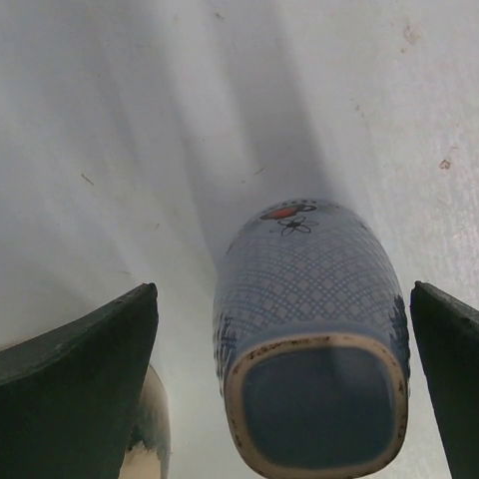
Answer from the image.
Camera distance of the blue mug at (310, 336) (centimetres)?
9.7 centimetres

Measure the sideways offset of the blue mug at (310, 336) from the jaws. (Unit: centimetres)
0.7 centimetres right

